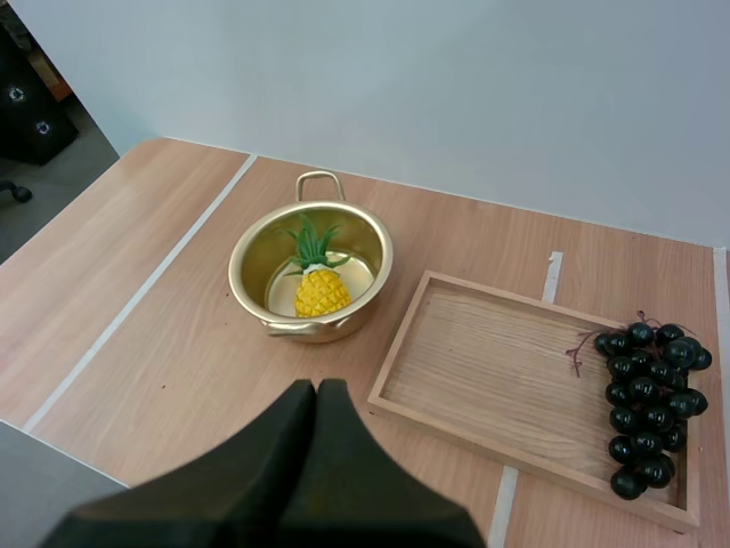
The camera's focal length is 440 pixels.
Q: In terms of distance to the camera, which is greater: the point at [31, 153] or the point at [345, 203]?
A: the point at [31, 153]
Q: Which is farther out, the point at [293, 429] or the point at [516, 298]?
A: the point at [516, 298]
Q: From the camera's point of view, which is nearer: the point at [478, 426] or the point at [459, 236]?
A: the point at [478, 426]
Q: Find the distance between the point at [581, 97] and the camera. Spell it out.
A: seventeen inches
